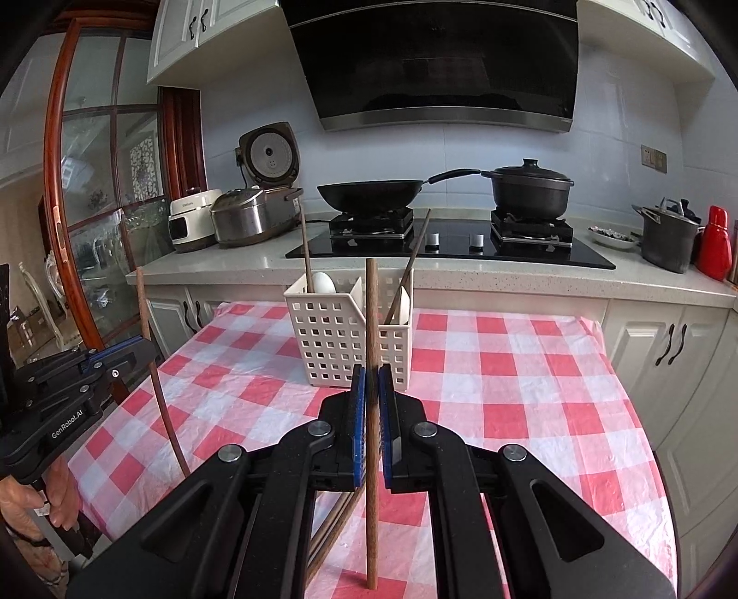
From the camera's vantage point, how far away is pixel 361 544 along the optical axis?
0.188 m

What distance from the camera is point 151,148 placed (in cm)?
96.1

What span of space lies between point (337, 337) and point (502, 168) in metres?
0.640

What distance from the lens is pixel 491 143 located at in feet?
2.830

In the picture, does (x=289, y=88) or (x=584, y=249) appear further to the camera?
(x=289, y=88)

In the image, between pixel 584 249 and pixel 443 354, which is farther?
pixel 584 249

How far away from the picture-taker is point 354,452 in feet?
0.243

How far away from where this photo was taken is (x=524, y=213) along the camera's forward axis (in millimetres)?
633

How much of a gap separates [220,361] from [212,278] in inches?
12.40

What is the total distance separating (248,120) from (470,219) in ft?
3.533

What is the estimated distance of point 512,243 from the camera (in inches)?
25.35

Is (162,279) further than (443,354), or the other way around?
(162,279)

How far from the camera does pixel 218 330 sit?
0.568 m

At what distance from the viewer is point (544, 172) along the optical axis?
575 millimetres

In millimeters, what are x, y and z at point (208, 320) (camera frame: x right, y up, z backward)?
(-508, -51, -790)

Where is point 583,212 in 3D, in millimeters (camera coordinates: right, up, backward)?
(856, 370, -864)

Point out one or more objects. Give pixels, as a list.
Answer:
- glass-fronted cabinet [106, 208]

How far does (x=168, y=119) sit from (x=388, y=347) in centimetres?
157.5
